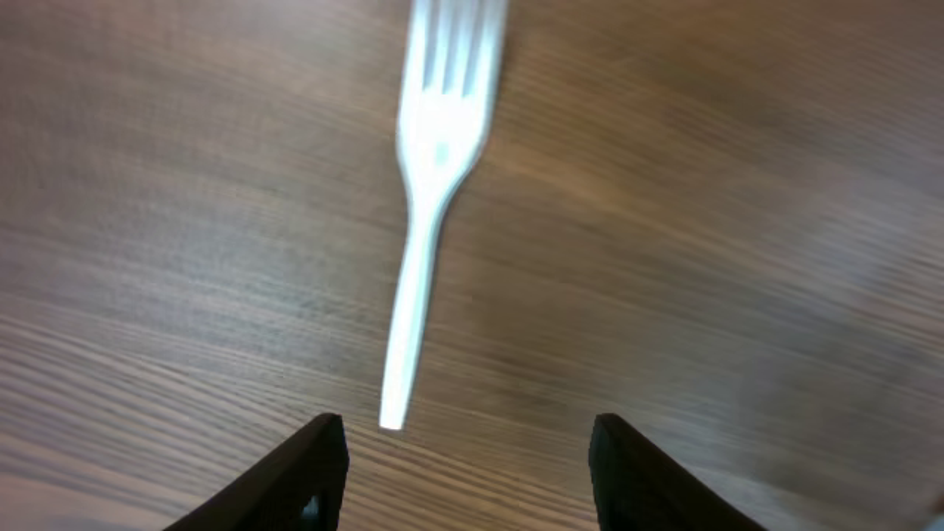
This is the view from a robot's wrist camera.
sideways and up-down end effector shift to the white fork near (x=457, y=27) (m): 0.004 left and 0.074 up
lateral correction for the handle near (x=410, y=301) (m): 0.022 left
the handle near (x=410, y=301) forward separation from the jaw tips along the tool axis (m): 0.083
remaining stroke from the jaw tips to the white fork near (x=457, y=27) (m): 0.089
